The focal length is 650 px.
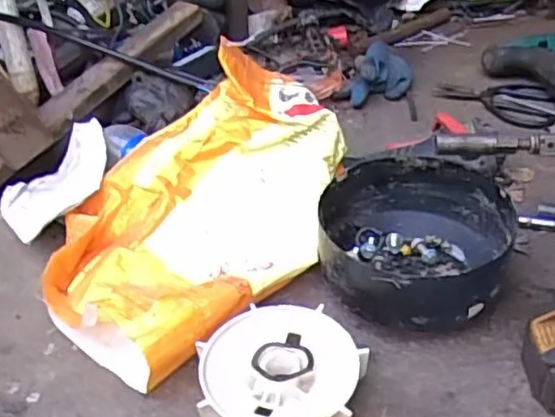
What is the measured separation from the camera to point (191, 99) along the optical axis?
890mm

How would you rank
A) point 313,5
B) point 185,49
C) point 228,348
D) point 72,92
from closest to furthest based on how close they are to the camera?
1. point 228,348
2. point 72,92
3. point 185,49
4. point 313,5

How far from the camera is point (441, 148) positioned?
41.0 cm

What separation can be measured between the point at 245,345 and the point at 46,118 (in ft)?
1.461

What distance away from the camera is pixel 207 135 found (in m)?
0.707

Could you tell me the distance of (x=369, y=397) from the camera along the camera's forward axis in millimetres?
532

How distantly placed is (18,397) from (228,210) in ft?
0.865

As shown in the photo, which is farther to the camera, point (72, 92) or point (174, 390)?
point (72, 92)

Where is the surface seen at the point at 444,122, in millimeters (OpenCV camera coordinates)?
(199, -103, 775)

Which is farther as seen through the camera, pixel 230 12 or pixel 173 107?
pixel 230 12

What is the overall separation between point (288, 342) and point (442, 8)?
2.953 ft

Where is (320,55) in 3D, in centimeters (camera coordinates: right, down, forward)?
(6.9, -24.6, 104.6)

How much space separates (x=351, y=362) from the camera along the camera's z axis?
516 millimetres

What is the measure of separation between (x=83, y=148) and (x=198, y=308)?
34.7 cm

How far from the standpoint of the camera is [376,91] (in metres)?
0.977

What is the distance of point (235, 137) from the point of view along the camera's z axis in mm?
703

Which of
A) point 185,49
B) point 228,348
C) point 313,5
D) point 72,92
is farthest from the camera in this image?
point 313,5

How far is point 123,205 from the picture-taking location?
0.697 meters

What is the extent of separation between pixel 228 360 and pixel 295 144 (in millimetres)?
258

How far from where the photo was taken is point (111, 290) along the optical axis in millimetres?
618

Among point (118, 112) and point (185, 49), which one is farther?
point (185, 49)

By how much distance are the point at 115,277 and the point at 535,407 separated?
1.277 feet

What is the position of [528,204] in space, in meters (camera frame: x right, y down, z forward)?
(0.282, -0.005, 0.728)
